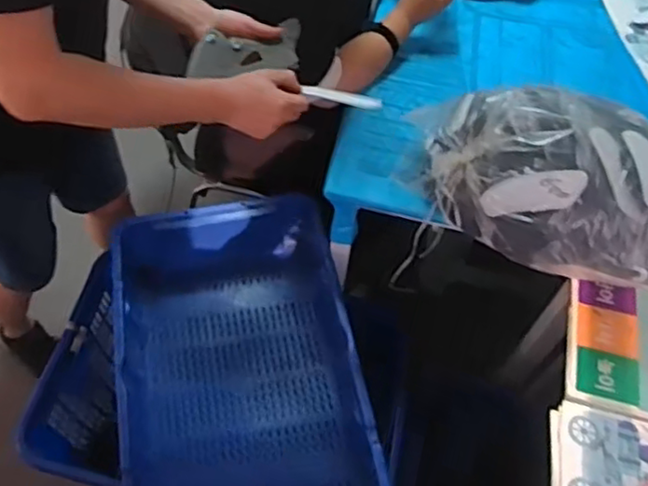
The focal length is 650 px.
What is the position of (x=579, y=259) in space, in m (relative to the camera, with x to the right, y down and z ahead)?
(0.363, 0.022, 0.986)

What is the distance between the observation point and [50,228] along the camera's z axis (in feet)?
4.150

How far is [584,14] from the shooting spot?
1.464 meters

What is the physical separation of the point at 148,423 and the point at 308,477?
338mm

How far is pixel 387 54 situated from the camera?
1.304m

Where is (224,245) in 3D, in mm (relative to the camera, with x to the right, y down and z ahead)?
(-225, 6, 1448)

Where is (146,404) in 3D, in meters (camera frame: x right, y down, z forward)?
(-0.367, 0.332, 1.340)

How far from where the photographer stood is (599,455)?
0.958 metres

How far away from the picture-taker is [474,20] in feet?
4.717

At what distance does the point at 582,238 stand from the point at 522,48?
23.33 inches

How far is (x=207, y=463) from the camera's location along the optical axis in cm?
128.8

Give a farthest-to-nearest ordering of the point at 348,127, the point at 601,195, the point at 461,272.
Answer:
the point at 461,272, the point at 348,127, the point at 601,195

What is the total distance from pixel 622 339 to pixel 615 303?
59 millimetres

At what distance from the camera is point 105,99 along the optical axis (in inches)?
32.22

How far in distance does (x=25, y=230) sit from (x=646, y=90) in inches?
48.63

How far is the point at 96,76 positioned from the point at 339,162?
20.11 inches

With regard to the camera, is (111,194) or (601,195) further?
(111,194)

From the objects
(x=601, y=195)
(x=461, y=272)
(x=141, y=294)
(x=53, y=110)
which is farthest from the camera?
(x=461, y=272)

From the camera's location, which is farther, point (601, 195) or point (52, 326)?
point (52, 326)

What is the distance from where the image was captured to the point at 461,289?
165.7 cm

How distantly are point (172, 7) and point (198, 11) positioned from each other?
0.150ft

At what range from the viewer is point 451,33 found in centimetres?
140.7

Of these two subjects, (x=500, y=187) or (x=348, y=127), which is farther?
(x=348, y=127)
